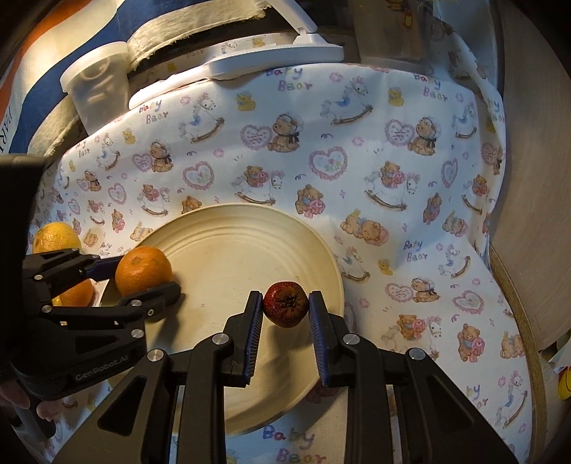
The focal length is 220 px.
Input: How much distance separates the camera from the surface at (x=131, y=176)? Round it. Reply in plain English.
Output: From the lens, the surface at (x=131, y=176) is about 20 cm away.
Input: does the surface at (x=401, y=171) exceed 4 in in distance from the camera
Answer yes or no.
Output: Yes
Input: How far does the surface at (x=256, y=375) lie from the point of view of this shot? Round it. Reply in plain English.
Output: The surface at (x=256, y=375) has a depth from the camera of 11 cm.
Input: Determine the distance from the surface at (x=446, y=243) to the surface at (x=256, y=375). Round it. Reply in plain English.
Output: The 3D distance between the surface at (x=446, y=243) and the surface at (x=256, y=375) comes to 23 cm.
